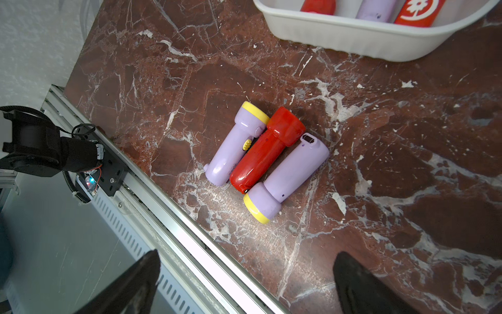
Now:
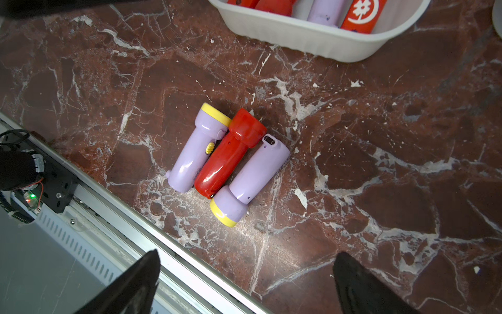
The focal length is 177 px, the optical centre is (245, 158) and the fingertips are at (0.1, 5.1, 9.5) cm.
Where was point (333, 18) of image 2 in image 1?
[384, 16]
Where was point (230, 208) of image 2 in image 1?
[264, 204]
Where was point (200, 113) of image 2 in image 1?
[241, 110]
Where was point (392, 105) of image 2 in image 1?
[453, 107]
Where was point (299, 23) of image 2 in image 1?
[345, 20]
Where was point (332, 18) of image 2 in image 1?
[383, 16]
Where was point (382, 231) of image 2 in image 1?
[438, 251]
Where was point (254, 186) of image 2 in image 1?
[290, 184]
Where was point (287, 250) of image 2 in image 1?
[321, 258]
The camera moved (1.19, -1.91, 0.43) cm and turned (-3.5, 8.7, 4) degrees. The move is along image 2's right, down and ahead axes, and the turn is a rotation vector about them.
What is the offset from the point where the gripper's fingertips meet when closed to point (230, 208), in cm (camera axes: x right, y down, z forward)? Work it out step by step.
Match in image 1: (264, 204)
Lens distortion: small
Corrected for the turn = (264, 204) rotated by (3.5, -8.7, -4) degrees = (240, 192)
Shift in y = 192 - 208 = -16 px
Pixels from centre = 192 - 158 = 34 px
Depth = (focal length * move down - pixels from centre * move ahead) / shift = (177 * (-1.91) - 34 * 0.43) / (-16) = (-338.07 - 14.62) / (-16) = -352.69 / (-16) = 22.0 cm
Right of the camera ~ -1.9 cm
Down from the camera ~ 5.8 cm
Offset = (right, down, depth) - fingertips = (-1.9, 5.8, 22.0) - (0.1, 5.1, 9.5) = (-2.0, 0.7, 12.5) cm
Would closing now pinch that exact spot? no
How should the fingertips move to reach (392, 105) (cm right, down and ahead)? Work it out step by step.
Match in image 1: (453, 107)
Lens distortion: small
Corrected for the turn = (453, 107) rotated by (3.5, -8.7, -4) degrees = (398, 91)
Shift in y = 91 - 105 = -14 px
Pixels from centre = 91 - 158 = -67 px
Depth = (focal length * move down - pixels from centre * move ahead) / shift = (177 * (-1.91) - (-67) * 0.43) / (-14) = (-338.07 - (-28.81)) / (-14) = -309.26 / (-14) = 22.1 cm
Right of the camera ~ 18.5 cm
Down from the camera ~ -6.1 cm
Offset = (right, down, depth) - fingertips = (18.5, -6.1, 22.1) - (0.1, 5.1, 9.5) = (18.4, -11.2, 12.6) cm
Would closing now pinch that exact spot? no
